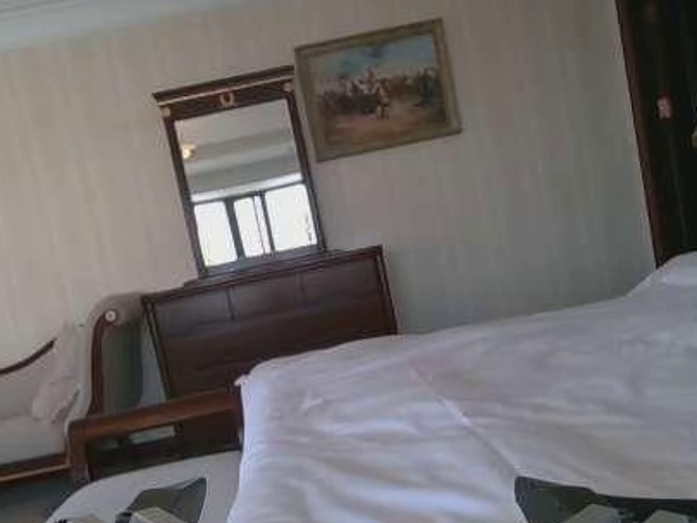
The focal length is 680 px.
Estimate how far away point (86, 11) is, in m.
3.504
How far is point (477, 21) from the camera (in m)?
3.635
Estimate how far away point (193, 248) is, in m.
3.593
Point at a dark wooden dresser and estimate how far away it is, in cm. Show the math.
Pixel: (215, 326)
Opposite edges: (155, 346), (388, 296)
Size in the image = √((388 − 155)² + (346 − 296)²) = 238 px
Real size ≈ 112.9 cm
Distance = focal length × real size ÷ size in the image = 680 × 112.9 ÷ 238 = 322.6 cm
